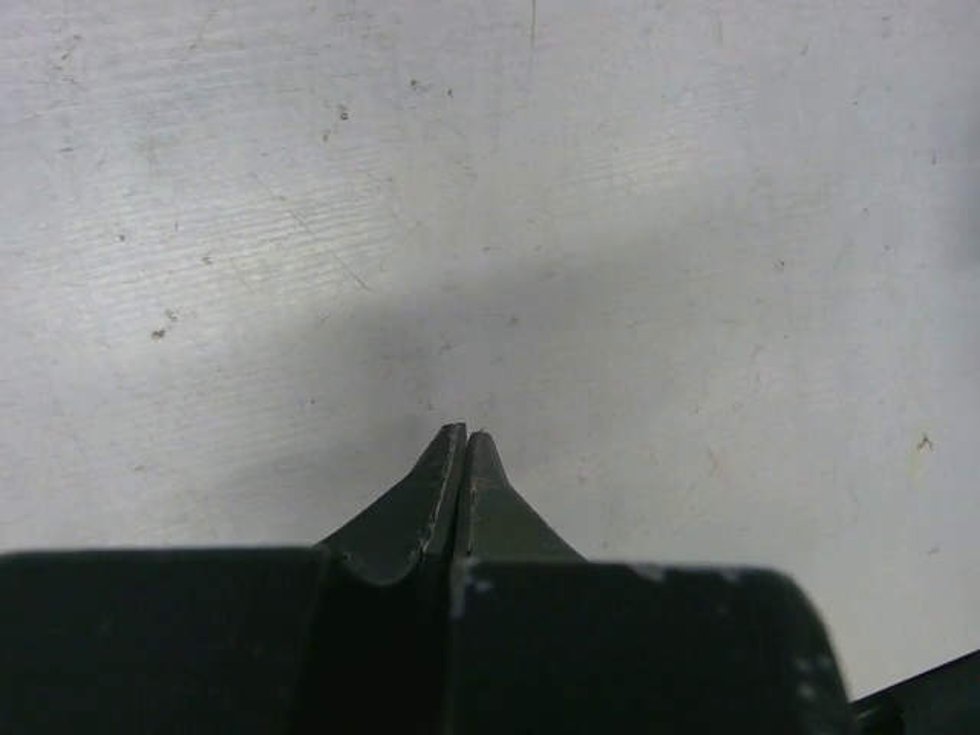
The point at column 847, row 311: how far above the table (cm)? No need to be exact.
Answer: Approximately 0 cm.
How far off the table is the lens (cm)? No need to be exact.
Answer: Approximately 19 cm.
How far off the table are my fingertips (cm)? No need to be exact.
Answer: Approximately 5 cm.
